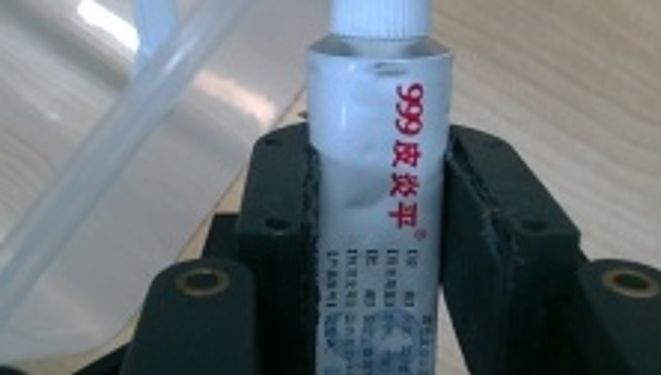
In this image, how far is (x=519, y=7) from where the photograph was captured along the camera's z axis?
0.24 m

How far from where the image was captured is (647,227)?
0.733 ft

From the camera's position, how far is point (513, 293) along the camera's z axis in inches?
2.95

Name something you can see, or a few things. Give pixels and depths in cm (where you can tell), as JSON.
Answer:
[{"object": "tube", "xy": [376, 183], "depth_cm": 9.0}, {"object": "box", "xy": [138, 78]}]

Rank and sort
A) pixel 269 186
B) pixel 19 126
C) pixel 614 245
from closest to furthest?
pixel 269 186 < pixel 614 245 < pixel 19 126

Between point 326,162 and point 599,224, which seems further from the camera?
point 599,224

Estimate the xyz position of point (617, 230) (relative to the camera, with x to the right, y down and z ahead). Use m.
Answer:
(0.098, 0.014, 0.224)

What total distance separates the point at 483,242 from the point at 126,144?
188 mm

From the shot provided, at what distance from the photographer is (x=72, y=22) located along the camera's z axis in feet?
0.83

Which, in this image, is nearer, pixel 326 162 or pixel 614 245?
pixel 326 162

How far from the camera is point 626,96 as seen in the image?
234 millimetres

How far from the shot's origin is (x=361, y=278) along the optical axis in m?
0.09

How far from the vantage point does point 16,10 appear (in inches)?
10.11

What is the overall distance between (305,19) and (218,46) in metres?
0.04

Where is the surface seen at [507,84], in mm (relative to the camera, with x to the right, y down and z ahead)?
(65, -38, 238)

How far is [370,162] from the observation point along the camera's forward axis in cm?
8.9

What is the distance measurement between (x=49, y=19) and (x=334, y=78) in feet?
0.69

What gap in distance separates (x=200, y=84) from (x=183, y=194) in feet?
0.14
